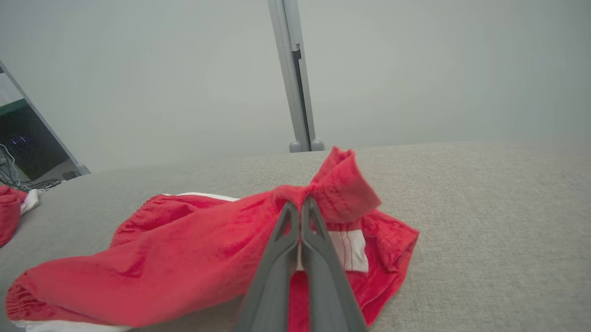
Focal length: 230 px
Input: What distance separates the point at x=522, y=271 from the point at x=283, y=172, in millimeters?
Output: 277 mm
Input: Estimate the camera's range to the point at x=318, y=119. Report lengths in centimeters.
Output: 67.8 cm
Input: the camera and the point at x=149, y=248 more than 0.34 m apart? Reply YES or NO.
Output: NO
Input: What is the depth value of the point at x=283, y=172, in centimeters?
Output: 34.5 cm
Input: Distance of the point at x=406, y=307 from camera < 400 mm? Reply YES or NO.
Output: YES
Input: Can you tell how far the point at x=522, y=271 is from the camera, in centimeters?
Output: 16.9 cm
